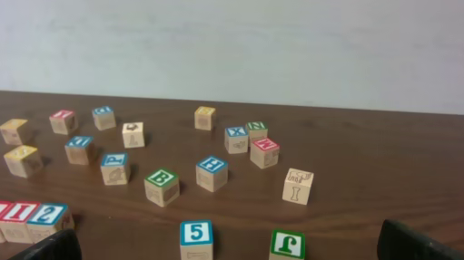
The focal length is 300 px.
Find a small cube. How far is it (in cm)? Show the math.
Location: (212, 166)
Edges: (212, 156), (212, 191)
Apparent span = 191 - 156 = 35 px
True span ~ 4.5 cm
Distance from the camera = focal length * true span / apparent span = 300 * 4.5 / 35 = 38.6 cm
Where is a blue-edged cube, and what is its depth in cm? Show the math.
Location: (114, 168)
Edges: (115, 153), (115, 184)
Apparent span = 184 - 153 = 31 px
True span ~ 4.0 cm
Distance from the camera = focal length * true span / apparent span = 300 * 4.0 / 31 = 38.7 cm
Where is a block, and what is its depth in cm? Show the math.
Location: (195, 229)
Edges: (180, 243), (212, 243)
Apparent span = 212 - 180 = 32 px
True span ~ 2.9 cm
Distance from the camera = focal length * true span / apparent span = 300 * 2.9 / 32 = 27.2 cm
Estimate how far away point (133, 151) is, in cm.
45.0
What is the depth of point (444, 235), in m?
0.315
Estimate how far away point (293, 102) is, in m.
0.610
